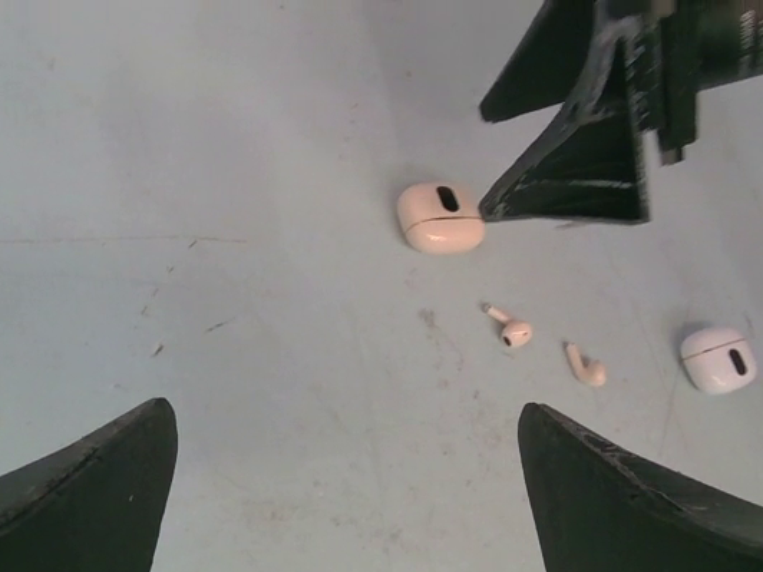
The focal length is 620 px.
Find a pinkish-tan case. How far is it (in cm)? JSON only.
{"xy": [438, 207], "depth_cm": 36.3}
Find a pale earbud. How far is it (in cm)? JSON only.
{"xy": [590, 372], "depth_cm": 38.0}
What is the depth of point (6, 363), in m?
0.269
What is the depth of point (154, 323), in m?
0.300
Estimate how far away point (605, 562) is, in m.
0.095
